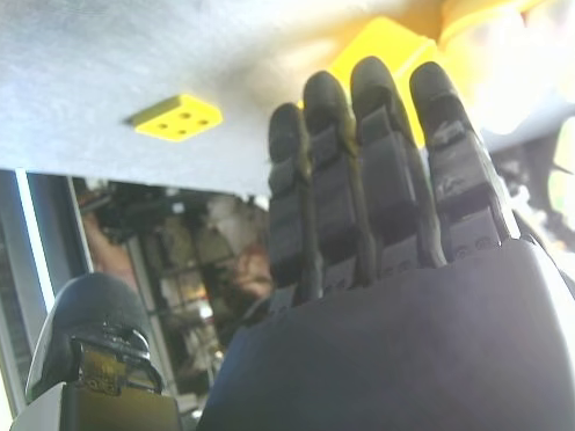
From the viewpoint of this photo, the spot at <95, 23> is 6.8in away.
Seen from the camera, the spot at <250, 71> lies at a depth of 9.4in.
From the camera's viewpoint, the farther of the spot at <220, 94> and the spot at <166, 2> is the spot at <220, 94>.
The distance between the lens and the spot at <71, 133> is 10.2in.
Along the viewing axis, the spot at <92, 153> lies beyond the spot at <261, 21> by 3.8in.
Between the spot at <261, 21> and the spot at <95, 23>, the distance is 2.9in.
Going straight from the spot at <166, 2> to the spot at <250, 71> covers 2.9in.
